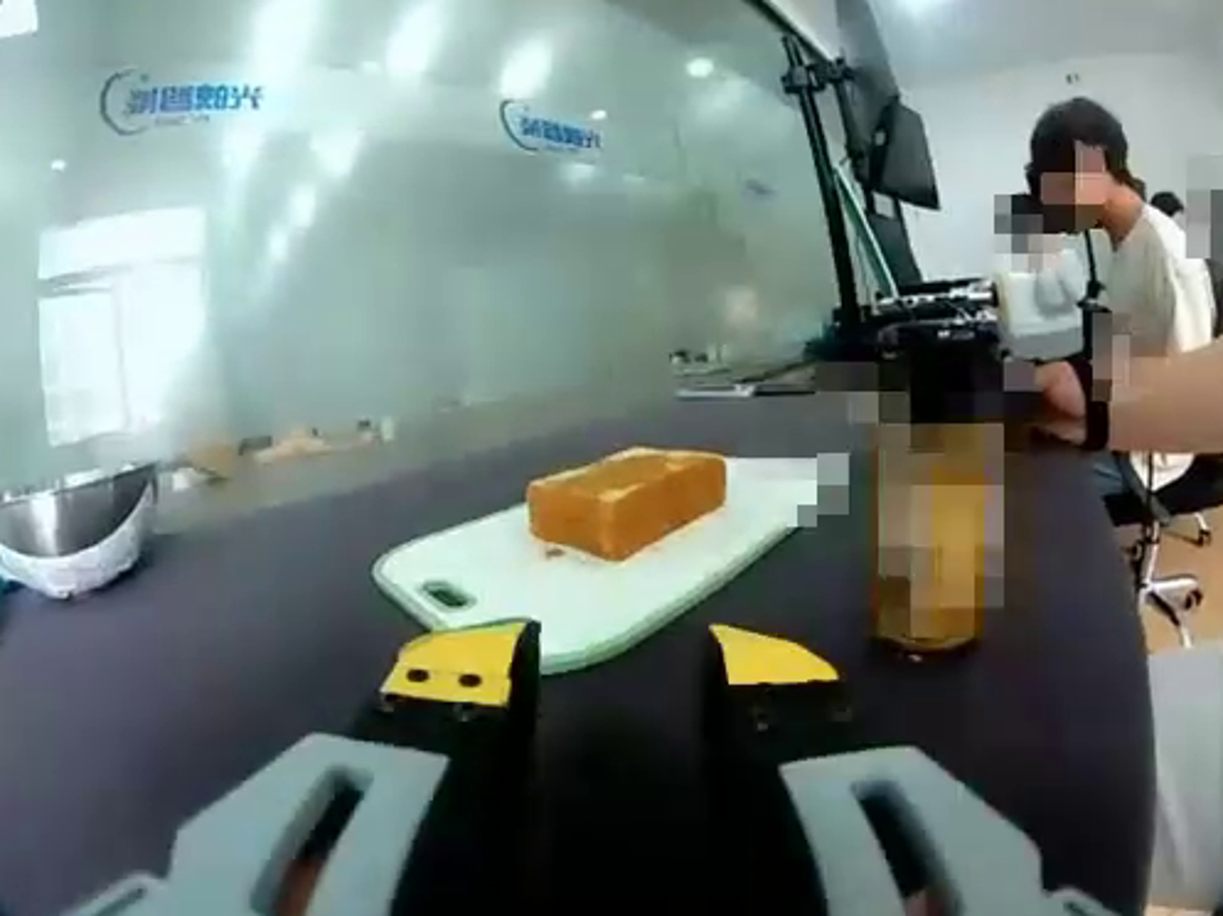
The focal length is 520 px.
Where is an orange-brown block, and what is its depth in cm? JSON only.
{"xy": [626, 503], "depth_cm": 27.2}
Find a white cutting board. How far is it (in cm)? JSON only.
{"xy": [616, 587], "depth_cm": 23.6}
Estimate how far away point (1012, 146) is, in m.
2.258
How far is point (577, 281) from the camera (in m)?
0.922
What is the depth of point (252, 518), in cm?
47.5
